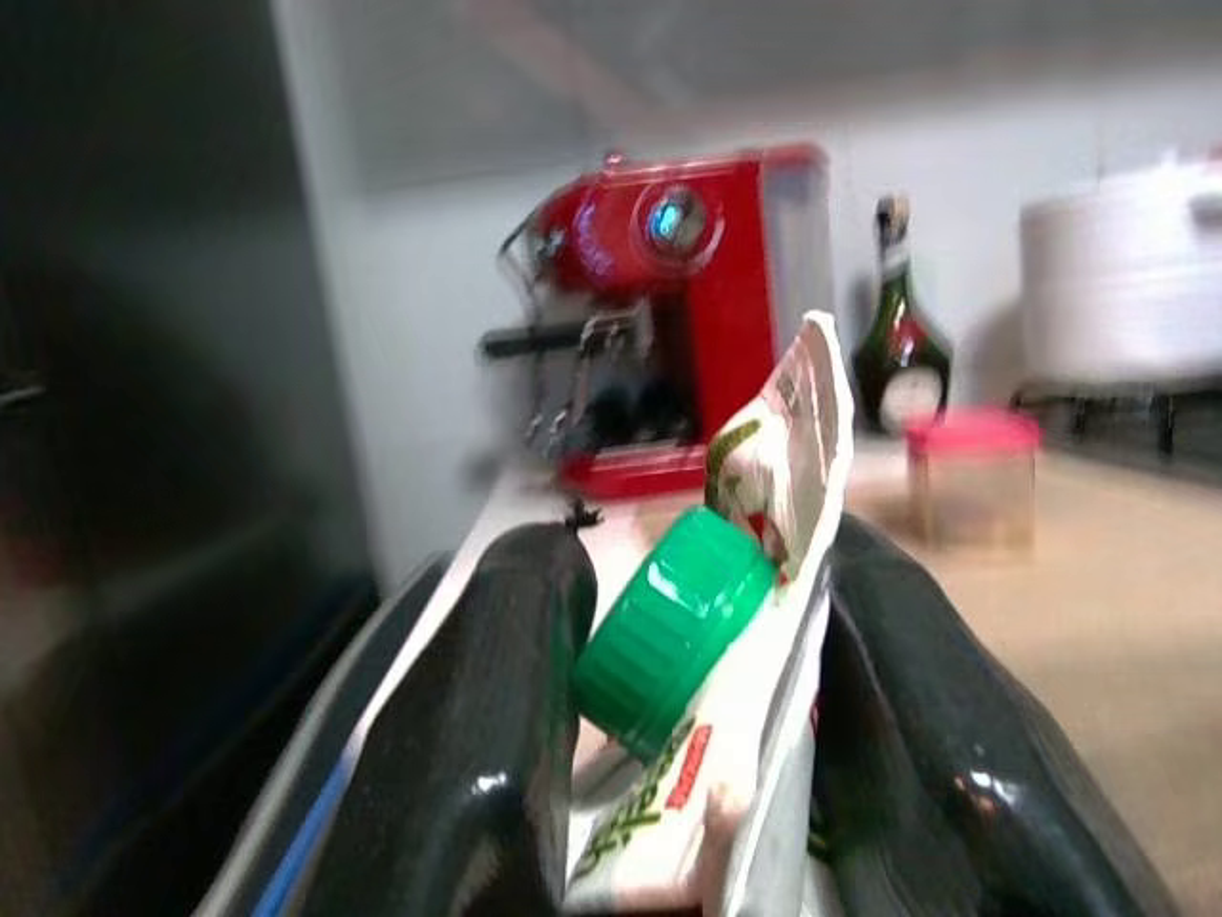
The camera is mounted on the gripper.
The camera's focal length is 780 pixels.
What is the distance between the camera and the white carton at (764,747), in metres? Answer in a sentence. The distance from the camera to the white carton at (764,747) is 0.067 m.
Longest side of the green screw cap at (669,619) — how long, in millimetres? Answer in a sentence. In real life, the green screw cap at (669,619) is about 25 mm long.
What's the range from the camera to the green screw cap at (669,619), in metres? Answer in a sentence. From the viewpoint of this photo, the green screw cap at (669,619) is 0.078 m away.
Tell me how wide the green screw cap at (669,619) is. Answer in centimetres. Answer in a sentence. Edge to edge, the green screw cap at (669,619) spans 1.2 cm.
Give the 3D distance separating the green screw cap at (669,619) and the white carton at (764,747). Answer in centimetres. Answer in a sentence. The estimated distance from the white carton at (764,747) to the green screw cap at (669,619) is 1.6 cm.
